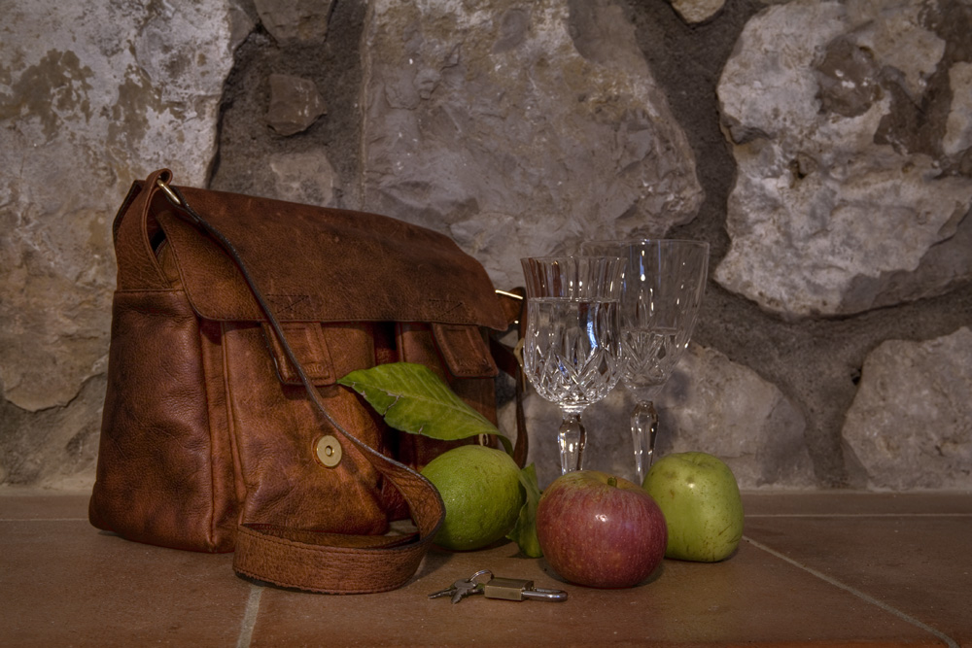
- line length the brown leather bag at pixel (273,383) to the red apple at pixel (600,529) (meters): 0.23
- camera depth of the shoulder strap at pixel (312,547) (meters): 0.70
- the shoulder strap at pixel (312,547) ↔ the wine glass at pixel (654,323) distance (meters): 0.30
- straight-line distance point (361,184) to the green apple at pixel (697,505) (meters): 0.38
